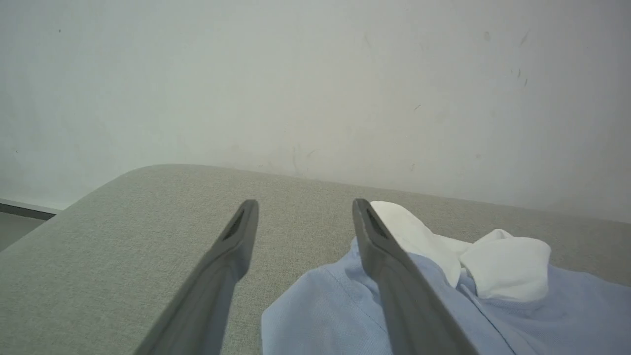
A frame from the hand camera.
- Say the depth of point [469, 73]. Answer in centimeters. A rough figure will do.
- Approximately 43 cm.
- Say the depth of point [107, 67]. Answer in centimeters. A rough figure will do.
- Approximately 52 cm.
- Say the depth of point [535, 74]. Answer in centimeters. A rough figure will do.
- Approximately 42 cm.
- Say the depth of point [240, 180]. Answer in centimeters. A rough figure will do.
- Approximately 41 cm.
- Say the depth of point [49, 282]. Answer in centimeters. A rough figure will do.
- Approximately 21 cm.
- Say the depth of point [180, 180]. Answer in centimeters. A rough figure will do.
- Approximately 39 cm.
